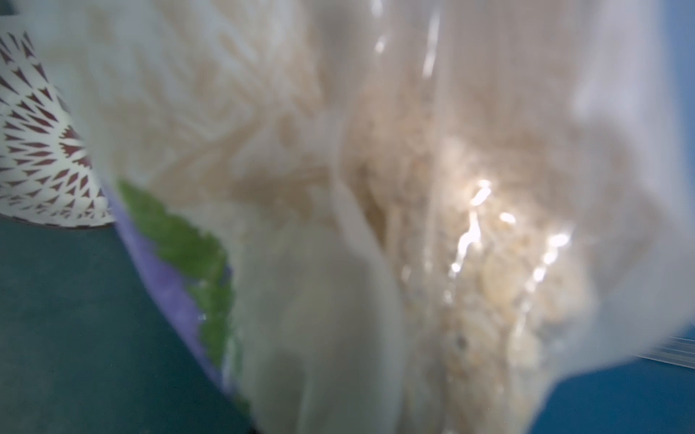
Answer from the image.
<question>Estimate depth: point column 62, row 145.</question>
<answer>about 14.6 centimeters</answer>
